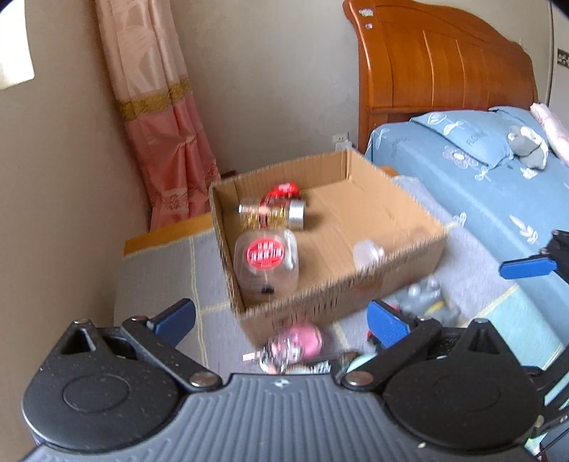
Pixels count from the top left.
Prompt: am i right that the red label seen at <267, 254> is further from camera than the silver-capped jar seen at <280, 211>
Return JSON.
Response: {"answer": false}

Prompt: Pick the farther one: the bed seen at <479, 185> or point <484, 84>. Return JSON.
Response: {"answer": "point <484, 84>"}

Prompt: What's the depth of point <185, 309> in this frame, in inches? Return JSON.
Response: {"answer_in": 5.0}

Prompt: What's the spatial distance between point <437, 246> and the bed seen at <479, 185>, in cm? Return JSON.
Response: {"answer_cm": 60.7}

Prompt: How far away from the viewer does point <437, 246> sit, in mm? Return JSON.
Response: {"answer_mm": 273}

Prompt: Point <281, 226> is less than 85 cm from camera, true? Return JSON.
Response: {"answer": true}

